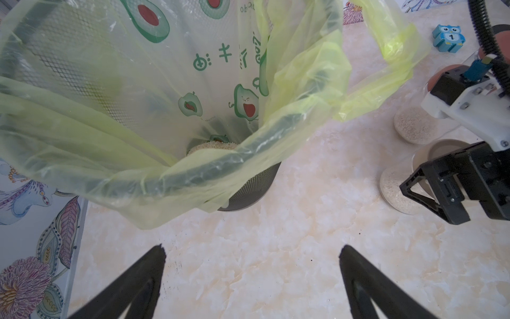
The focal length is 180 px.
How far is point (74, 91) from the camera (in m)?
0.156
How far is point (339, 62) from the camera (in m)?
0.099
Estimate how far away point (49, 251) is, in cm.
33.5
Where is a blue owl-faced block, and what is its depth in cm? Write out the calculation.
Location: (449, 39)
Edges: (448, 51), (449, 25)
Apparent size = √((449 − 448)² + (51 − 25)²) = 26 px
True size ≈ 6.6 cm
Distance from the camera = focal length × true size / apparent size = 180 × 6.6 / 26 = 45.7 cm
